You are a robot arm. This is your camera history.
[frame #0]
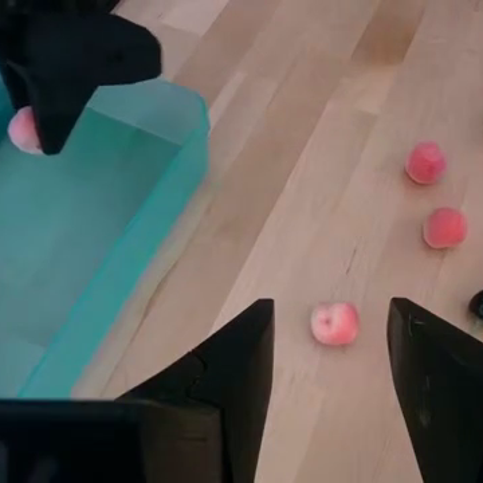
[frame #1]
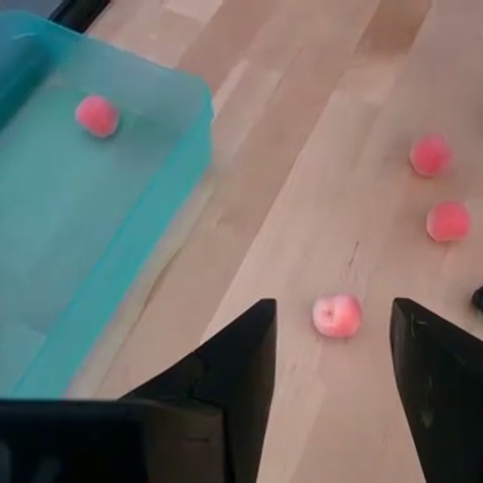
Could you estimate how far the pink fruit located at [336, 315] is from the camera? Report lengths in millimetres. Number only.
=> 293
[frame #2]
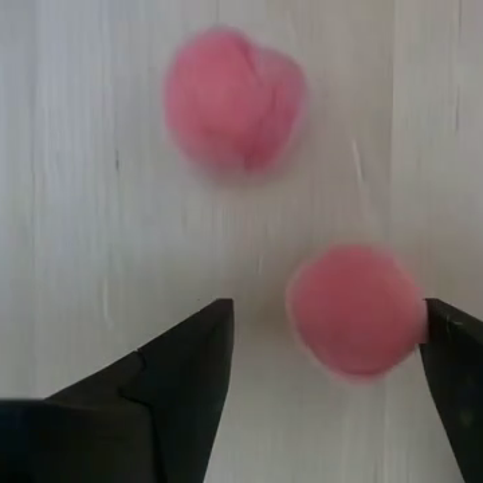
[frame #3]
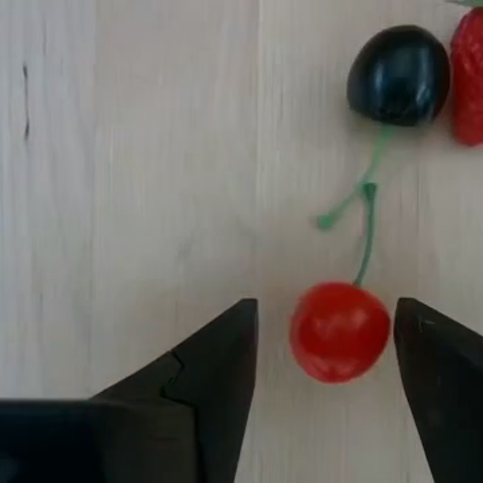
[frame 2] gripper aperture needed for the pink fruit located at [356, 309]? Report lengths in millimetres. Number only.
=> 30
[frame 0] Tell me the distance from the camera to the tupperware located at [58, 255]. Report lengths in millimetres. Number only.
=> 331
